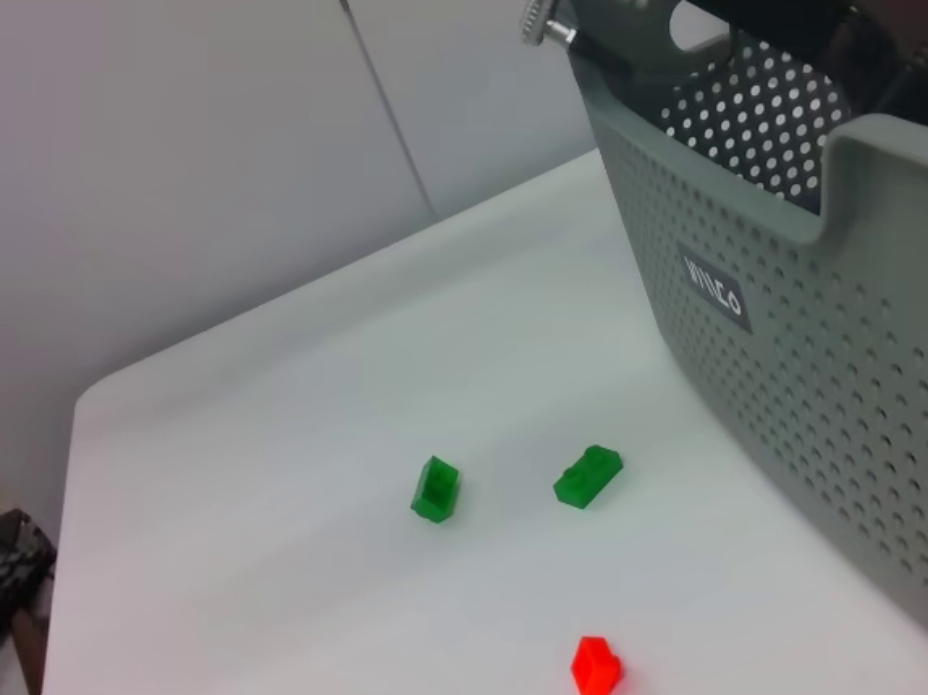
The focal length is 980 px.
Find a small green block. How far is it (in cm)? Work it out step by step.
Position in the image: (598, 466)
Endpoints: (564, 501), (610, 451)
Size in pixels = sqrt((610 - 564)^2 + (501 - 451)^2) = 68 px
Real size ≈ 3.2 cm
Depth = focal length * real size / size in pixels = 980 * 3.2 / 68 = 46.1 cm
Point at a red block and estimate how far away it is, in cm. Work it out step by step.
Position in the image: (594, 668)
Endpoints: (571, 668), (621, 668)
Size in pixels = 621 - 571 = 50 px
Real size ≈ 1.9 cm
Depth = focal length * real size / size in pixels = 980 * 1.9 / 50 = 37.2 cm
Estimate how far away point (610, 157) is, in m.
0.446
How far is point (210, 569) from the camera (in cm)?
51.0
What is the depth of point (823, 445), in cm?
32.6
